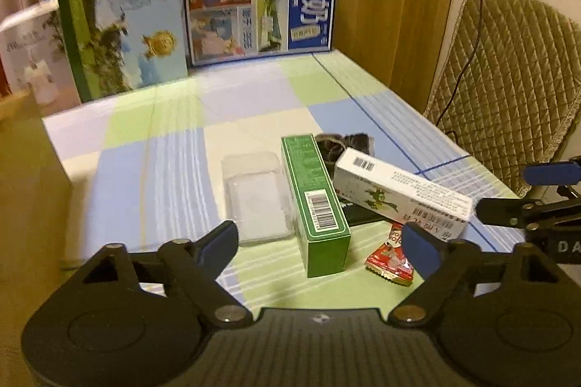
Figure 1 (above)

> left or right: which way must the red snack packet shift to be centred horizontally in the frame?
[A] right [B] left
[B] left
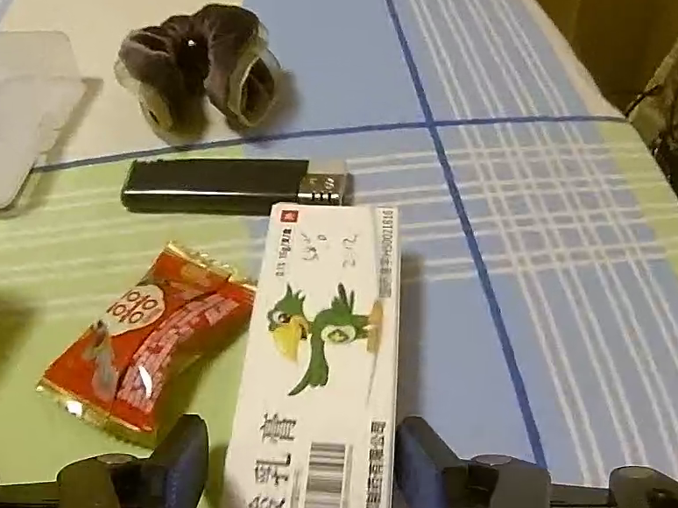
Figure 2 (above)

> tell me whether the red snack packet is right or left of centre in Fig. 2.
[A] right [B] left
[B] left
